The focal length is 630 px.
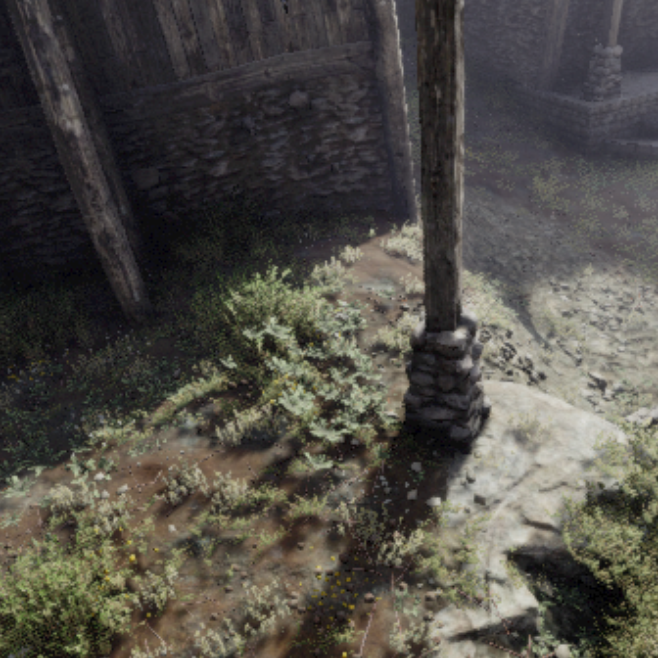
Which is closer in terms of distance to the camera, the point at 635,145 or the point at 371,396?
the point at 371,396

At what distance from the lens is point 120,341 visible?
8.52m

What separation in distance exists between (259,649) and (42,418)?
13.6 feet

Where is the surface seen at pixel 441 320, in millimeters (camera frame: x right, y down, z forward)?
(1071, -51, 5864)

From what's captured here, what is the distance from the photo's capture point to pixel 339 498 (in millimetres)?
5819

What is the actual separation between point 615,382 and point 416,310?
4.23 meters

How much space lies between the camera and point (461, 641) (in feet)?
15.0

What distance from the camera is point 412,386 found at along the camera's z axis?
20.5ft

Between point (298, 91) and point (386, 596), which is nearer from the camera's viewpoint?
point (386, 596)

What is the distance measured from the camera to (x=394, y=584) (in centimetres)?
497

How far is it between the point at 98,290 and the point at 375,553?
6.73m

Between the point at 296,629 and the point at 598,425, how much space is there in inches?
154

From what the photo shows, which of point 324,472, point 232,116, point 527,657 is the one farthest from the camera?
point 232,116

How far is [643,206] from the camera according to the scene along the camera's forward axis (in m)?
15.0

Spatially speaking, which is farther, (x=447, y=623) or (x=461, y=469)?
(x=461, y=469)

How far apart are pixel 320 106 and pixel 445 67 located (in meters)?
6.37

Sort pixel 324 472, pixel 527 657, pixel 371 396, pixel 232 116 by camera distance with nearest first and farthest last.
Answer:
pixel 527 657, pixel 324 472, pixel 371 396, pixel 232 116

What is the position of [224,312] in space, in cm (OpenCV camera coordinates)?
(-136, -16, 855)

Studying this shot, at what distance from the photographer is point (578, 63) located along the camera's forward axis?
735 inches

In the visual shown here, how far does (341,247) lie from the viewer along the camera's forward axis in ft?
34.5

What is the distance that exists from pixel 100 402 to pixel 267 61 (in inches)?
233

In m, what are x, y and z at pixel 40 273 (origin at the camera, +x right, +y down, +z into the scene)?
(-4.59, -0.81, 10.60)

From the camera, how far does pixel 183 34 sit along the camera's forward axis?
9.87 metres
